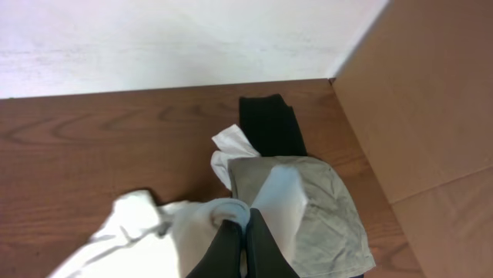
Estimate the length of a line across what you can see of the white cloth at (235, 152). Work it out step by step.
Real size ≈ 11.8 cm
Endpoints: (213, 169), (249, 142)
Apparent size = √((249 − 213)² + (169 − 142)²) = 45 px
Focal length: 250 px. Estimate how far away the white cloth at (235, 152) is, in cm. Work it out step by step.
Distance = focal length × real size ÷ apparent size = 250 × 11.8 ÷ 45 = 65.6 cm
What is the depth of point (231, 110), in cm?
70.8
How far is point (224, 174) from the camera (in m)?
0.596
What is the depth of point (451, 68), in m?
0.489
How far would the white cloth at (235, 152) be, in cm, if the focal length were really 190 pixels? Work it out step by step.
Distance = focal length × real size ÷ apparent size = 190 × 11.8 ÷ 45 = 49.8 cm
